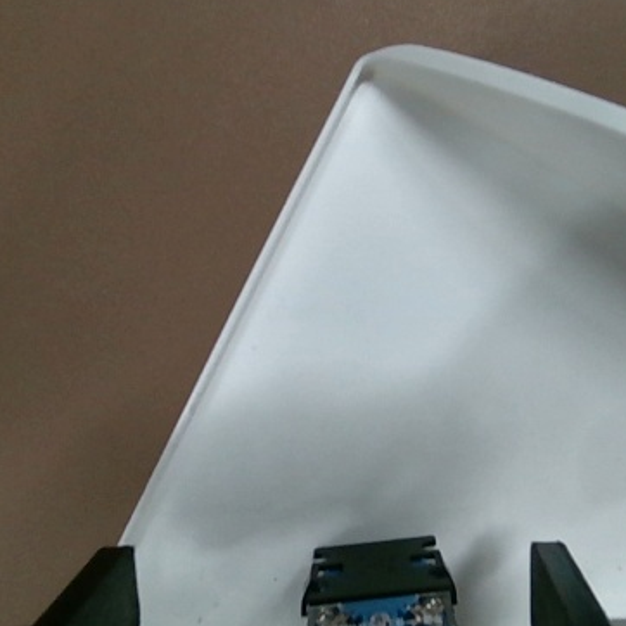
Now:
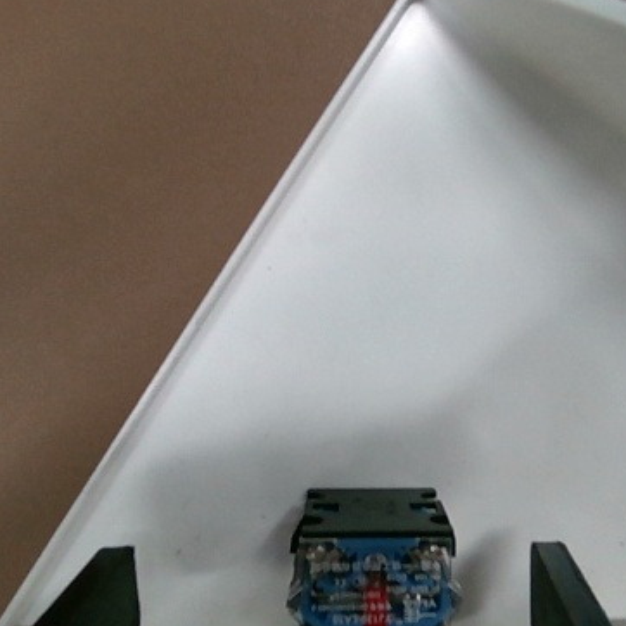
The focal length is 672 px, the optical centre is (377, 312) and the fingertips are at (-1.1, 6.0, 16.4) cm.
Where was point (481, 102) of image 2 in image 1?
[431, 163]
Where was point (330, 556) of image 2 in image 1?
[337, 620]
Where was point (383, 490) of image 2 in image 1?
[384, 542]
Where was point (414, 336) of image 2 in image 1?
[396, 393]
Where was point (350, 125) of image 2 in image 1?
[316, 201]
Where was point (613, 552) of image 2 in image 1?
[611, 576]
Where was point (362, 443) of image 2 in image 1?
[359, 499]
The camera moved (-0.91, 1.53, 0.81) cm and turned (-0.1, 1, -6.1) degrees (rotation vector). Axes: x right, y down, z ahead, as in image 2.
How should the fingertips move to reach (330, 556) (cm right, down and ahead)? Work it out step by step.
In image 1: (337, 620)
Lens distortion: small
Without the rotation = (337, 620) rotated by (0.1, -1, 6.1) degrees = (293, 612)
Parallax in y = 612 - 556 = 56 px
Pixels from centre = 612 - 312 = 300 px
Depth = (focal length * move down - pixels from centre * move ahead) / parallax = (672 * 1.53 - 300 * 0.81) / 56 = (1028.16 - 243) / 56 = 785.16 / 56 = 14.0 cm
Right of the camera = (x - centre x) * depth / focal length = (330 - 377) * 14.0 / 672 = -1.0 cm
Down from the camera = (y - centre y) * depth / focal length = (556 - 312) * 14.0 / 672 = 5.1 cm
From the fingertips = (right, down, depth) - fingertips = (-1.0, 5.1, 14.0) - (-1.1, 6.0, 16.4) = (0.1, -0.9, -2.4) cm
Between the fingers? maybe
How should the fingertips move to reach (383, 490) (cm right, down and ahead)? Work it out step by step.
In image 1: (384, 542)
Lens distortion: small
Without the rotation = (384, 542) rotated by (0.1, -1, 6.1) degrees = (348, 540)
Parallax in y = 540 - 490 = 50 px
Pixels from centre = 540 - 312 = 228 px
Depth = (focal length * move down - pixels from centre * move ahead) / parallax = (672 * 1.53 - 228 * 0.81) / 50 = (1028.16 - 184.68) / 50 = 843.48 / 50 = 16.9 cm
Right of the camera = (x - centre x) * depth / focal length = (383 - 377) * 16.9 / 672 = 0.2 cm
Down from the camera = (y - centre y) * depth / focal length = (490 - 312) * 16.9 / 672 = 4.5 cm
From the fingertips = (right, down, depth) - fingertips = (0.2, 4.5, 16.9) - (-1.1, 6.0, 16.4) = (1.3, -1.5, 0.5) cm
Between the fingers? maybe
